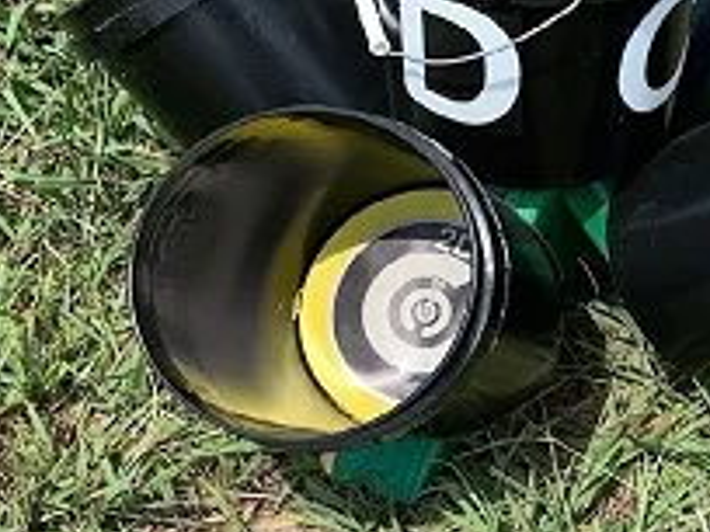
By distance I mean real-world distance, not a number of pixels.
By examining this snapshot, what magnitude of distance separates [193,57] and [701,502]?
27.4 inches

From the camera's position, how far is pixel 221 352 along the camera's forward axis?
196 centimetres

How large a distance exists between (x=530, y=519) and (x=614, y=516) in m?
0.09

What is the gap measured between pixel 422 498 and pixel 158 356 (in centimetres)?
35

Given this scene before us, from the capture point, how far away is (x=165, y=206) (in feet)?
6.22

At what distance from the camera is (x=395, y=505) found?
6.58ft

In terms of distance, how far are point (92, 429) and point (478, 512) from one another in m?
0.42

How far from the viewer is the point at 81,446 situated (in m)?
2.06

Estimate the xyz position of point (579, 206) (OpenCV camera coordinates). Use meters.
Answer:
(0.24, -0.06, 2.03)

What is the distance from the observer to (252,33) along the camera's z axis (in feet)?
6.57

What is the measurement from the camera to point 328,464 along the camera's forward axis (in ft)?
6.69

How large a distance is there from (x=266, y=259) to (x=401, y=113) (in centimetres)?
21

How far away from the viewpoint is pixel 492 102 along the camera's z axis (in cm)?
187

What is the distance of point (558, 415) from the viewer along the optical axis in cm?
207

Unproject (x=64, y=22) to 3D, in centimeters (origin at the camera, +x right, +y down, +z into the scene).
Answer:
(-30, -25, 205)

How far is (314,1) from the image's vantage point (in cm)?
203

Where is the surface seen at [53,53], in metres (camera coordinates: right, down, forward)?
(-0.36, -0.26, 2.39)

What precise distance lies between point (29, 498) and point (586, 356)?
60 cm
